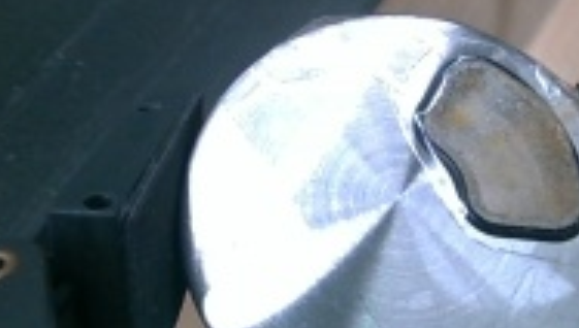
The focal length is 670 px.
Straight-line distance, the spot at pixel (518, 215) to the spot at pixel (397, 304)? I need it in inches. Answer in JSON.
Answer: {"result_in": 0.8}
I want to know how far the spot at pixel (441, 249) is from the camera. I need it in inches. Answer in JSON.
Answer: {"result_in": 3.3}
Depth reading at the spot at pixel (270, 239)? I need it in inches. Answer in JSON.
Answer: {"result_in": 3.4}
Where along the depth axis is the spot at pixel (57, 218), counting from the camera? I need it in inches. Answer in JSON.
Answer: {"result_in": 3.0}
How far does the spot at pixel (469, 246) lie from the point of view of this shot? I need it in inches. Answer in JSON.
Answer: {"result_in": 3.3}
How far from the camera would you say the spot at pixel (518, 215) is? I need it in inches. Answer in JSON.
Answer: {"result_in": 3.3}
How far would I have to move to get from the spot at pixel (57, 218) to the spot at pixel (469, 246) in a straight line? I need it in inches. Answer in JSON.
Answer: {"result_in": 1.9}
What is the distance between the camera and the spot at pixel (404, 143)? I need it in inches. Answer in JSON.
Answer: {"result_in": 3.4}
